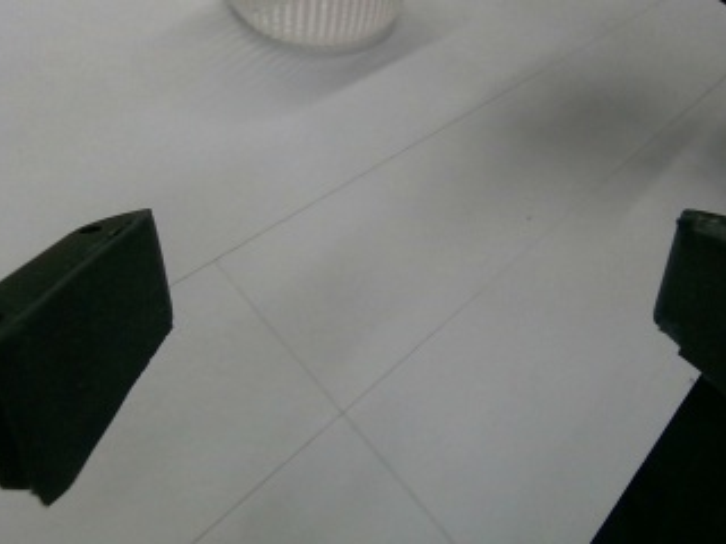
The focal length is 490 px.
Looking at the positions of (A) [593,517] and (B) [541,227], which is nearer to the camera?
(A) [593,517]

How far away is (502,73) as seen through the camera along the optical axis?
0.348 metres

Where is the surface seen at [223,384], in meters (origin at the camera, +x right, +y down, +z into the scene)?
(-0.058, 0.047, 0.207)

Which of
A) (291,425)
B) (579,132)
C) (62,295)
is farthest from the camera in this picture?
(579,132)

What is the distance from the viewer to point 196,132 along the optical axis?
27.1 centimetres

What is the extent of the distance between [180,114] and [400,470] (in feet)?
0.716

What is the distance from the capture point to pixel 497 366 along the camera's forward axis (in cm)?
23.3

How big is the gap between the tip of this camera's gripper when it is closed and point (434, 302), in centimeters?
14.1

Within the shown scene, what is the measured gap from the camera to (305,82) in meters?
0.307

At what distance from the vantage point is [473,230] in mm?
272

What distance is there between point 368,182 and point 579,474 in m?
0.179

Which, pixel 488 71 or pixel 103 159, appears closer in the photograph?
pixel 103 159

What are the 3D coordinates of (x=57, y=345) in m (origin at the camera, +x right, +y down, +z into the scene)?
(-0.039, 0.009, 0.064)

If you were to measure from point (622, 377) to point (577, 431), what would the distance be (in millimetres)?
42

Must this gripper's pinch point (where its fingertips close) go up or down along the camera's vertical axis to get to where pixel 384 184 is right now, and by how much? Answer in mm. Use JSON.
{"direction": "up", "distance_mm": 45}

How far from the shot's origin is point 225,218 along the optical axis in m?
0.248

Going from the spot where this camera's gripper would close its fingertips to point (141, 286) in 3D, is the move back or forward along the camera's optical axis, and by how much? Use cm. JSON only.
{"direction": "back", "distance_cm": 2.6}

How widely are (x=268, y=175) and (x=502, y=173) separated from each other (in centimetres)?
14.0

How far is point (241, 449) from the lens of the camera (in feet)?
0.641

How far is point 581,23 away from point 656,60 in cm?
6.9

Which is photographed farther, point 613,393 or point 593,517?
point 613,393

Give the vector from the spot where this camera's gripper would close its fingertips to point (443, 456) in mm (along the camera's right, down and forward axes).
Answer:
(26, 83, 100)

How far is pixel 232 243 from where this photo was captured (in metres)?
0.241

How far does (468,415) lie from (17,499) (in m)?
0.174

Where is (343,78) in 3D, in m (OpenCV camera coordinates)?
(-0.012, -0.124, 0.315)

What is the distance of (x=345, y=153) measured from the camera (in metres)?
0.284

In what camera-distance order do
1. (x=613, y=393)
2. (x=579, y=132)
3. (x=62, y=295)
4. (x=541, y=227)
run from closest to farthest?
(x=62, y=295) → (x=613, y=393) → (x=541, y=227) → (x=579, y=132)
